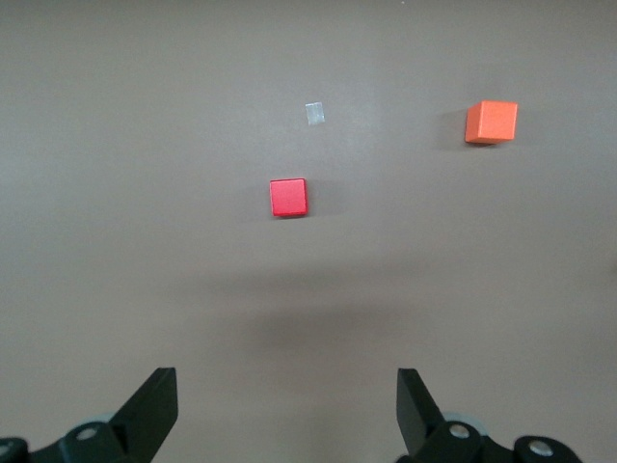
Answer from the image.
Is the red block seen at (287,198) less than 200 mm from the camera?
No.
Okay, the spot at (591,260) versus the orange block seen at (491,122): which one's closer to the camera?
The orange block seen at (491,122).
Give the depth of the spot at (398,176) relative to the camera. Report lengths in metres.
0.553 m.
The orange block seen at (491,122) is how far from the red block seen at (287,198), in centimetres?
28.9 cm.
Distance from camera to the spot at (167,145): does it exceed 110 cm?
No.
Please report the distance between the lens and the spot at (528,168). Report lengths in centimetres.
55.0 cm.
